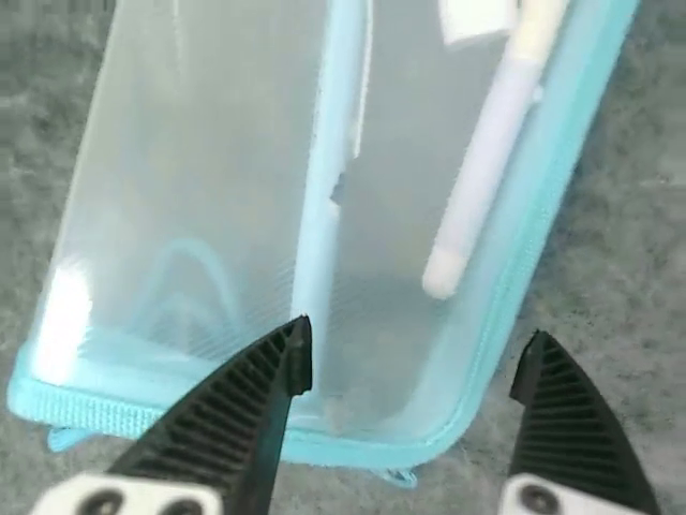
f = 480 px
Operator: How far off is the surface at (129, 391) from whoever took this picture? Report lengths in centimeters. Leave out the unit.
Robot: 14.5
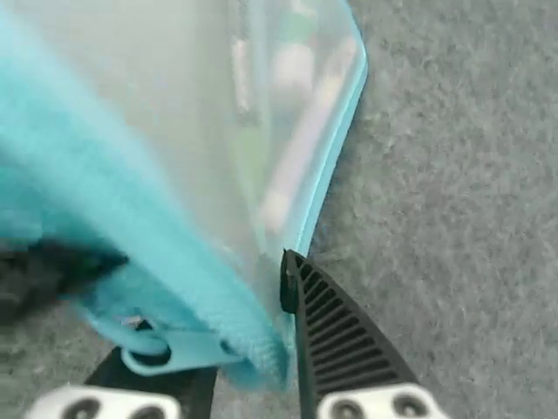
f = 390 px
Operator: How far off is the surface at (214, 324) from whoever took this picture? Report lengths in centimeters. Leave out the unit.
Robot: 7.9
